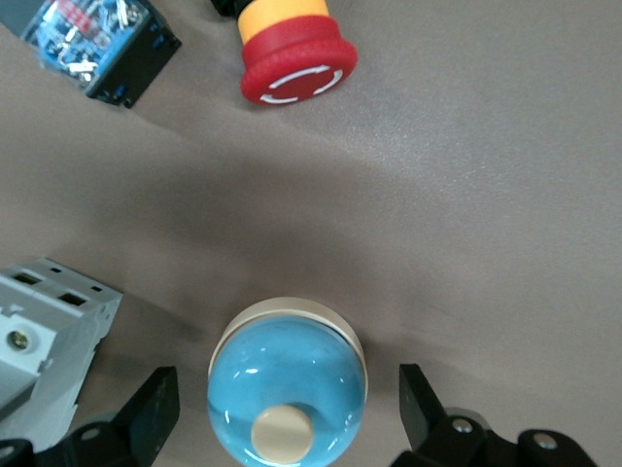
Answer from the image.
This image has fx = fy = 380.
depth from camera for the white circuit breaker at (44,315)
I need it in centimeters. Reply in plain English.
11.7 centimeters.
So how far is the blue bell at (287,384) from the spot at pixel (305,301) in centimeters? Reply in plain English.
Approximately 3.7 centimeters.
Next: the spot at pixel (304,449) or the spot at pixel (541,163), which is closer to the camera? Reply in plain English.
The spot at pixel (304,449) is the nearer one.
